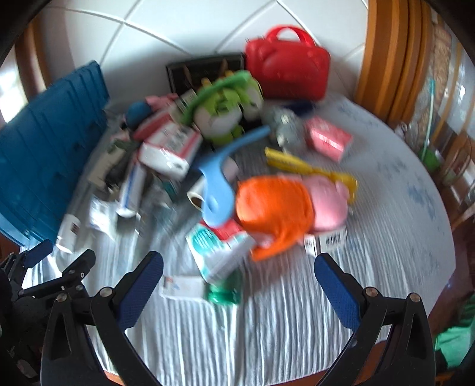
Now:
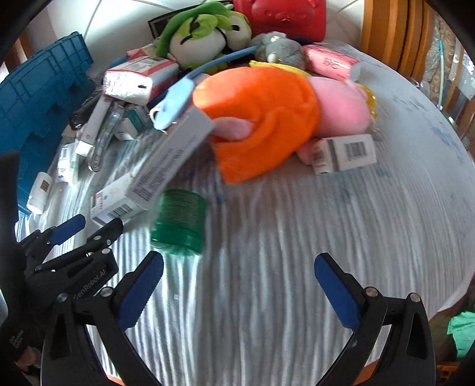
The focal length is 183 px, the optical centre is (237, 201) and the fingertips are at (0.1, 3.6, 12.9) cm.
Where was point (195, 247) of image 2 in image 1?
[236, 301]
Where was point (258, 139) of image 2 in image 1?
[276, 245]
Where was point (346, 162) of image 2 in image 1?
[326, 248]
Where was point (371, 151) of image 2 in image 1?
[344, 238]
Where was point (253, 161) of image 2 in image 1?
[271, 253]
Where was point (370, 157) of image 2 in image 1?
[343, 242]
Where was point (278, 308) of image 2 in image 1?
[281, 331]
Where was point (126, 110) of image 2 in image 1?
[162, 182]
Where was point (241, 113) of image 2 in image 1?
[268, 229]
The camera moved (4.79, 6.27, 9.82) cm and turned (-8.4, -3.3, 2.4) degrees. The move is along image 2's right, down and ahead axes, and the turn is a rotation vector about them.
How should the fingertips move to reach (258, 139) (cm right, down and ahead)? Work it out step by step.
Same point in image 1: (276, 245)
Lens distortion: too large to triangulate
Depth by eye ≈ 11.9 cm
Right of the camera ≈ 1.4 cm
Down from the camera ≈ -4.2 cm
From the fingertips = (right, down, depth) − fingertips = (1.4, -4.2, 11.9) − (0.1, 3.6, 12.9) = (1.3, -7.8, -1.0) cm
If I closed now, would that point be between the fingertips? no
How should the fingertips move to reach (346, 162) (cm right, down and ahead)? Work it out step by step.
Same point in image 1: (326, 248)
Lens distortion: too large to triangulate
Depth by eye ≈ 13.7 cm
Right of the camera ≈ 9.6 cm
Down from the camera ≈ -3.4 cm
From the fingertips = (right, down, depth) − fingertips = (9.6, -3.4, 13.7) − (0.1, 3.6, 12.9) = (9.5, -7.0, 0.8) cm
If I closed now, would that point be between the fingertips? no
